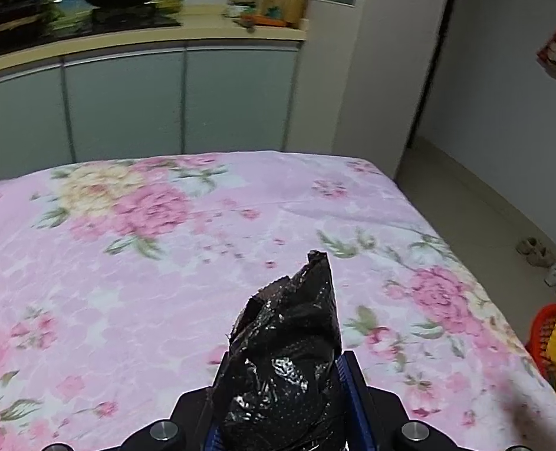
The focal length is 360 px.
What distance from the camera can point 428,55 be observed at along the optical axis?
999 mm

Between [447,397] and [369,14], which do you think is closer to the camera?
[447,397]

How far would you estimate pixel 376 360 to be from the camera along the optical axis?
0.824 feet

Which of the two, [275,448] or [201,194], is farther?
[201,194]

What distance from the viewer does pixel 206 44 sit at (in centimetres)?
98.7

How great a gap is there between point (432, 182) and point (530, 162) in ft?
2.085

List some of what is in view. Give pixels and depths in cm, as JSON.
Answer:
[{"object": "kitchen counter", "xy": [68, 49], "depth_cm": 80.4}, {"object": "pink floral cloth", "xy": [49, 296], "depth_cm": 25.3}, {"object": "crumpled black plastic bag", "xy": [286, 384], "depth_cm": 7.4}]

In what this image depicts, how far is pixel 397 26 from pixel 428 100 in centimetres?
162.0

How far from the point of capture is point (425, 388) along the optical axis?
0.234m

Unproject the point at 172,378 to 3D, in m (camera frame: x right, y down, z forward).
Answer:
(-0.071, 0.100, 0.220)

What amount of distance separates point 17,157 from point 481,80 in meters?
2.375

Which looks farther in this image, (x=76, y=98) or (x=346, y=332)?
(x=76, y=98)

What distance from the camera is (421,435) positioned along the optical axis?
0.060m

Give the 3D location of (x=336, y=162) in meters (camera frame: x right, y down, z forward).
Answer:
(0.081, -0.090, 0.501)

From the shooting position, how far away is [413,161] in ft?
7.504

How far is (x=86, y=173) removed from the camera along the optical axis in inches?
15.11

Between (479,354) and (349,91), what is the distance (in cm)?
88.0

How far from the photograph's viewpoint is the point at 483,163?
6.683ft
